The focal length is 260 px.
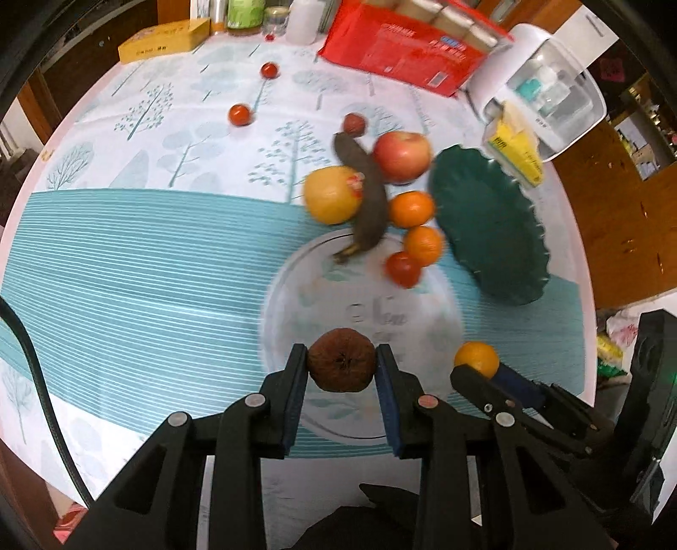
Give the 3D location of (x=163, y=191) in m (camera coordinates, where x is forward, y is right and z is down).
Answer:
(0.206, -0.175, -0.096)

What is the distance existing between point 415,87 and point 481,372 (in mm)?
508

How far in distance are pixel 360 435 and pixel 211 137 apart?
0.34m

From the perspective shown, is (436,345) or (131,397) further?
(436,345)

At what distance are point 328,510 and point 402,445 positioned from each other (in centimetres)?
20.0

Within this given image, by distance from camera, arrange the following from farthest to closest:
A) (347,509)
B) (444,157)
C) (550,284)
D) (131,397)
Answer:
1. (550,284)
2. (444,157)
3. (347,509)
4. (131,397)

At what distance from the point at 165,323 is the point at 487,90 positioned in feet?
2.11

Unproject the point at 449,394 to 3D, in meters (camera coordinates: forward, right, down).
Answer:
(0.237, 0.116, 0.112)

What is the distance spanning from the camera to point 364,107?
0.32 metres

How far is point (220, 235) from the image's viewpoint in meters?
0.21

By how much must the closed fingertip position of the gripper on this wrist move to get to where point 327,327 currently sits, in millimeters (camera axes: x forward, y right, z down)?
(90, -8, 0)

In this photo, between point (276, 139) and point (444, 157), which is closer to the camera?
point (276, 139)

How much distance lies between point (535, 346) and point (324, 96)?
475 millimetres

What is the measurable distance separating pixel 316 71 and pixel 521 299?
457 mm

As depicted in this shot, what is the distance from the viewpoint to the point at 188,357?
7.15 inches

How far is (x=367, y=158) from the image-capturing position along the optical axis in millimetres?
245

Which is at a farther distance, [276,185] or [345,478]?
[276,185]

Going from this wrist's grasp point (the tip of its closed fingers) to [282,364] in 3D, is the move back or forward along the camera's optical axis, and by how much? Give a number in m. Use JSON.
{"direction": "forward", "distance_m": 0.072}

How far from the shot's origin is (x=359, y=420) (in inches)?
8.14

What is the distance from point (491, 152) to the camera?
1.242 ft

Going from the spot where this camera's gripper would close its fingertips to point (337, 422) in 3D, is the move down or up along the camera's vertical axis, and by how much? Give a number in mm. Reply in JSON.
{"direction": "down", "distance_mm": 81}

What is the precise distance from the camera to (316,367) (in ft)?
0.35

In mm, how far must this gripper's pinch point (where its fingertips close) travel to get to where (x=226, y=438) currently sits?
80

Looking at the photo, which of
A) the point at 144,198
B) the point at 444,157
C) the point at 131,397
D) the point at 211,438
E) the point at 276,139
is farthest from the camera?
the point at 444,157

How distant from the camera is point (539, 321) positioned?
0.31 meters

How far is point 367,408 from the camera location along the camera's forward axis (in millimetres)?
211

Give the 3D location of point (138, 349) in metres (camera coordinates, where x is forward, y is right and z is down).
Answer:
(0.169, -0.168, 0.053)
